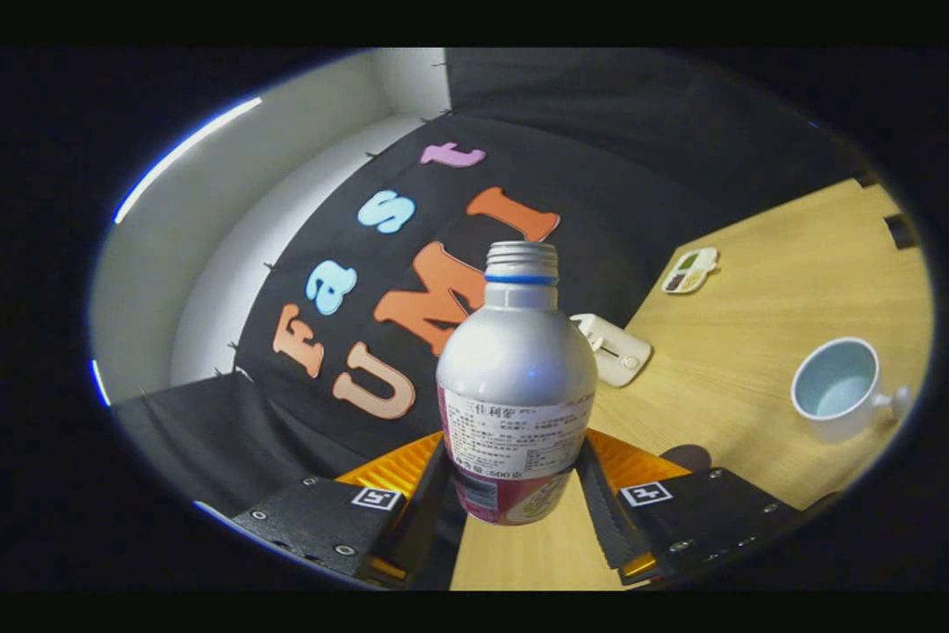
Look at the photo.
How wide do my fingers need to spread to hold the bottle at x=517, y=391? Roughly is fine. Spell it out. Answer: sixty millimetres
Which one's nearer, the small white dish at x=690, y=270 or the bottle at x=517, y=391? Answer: the bottle
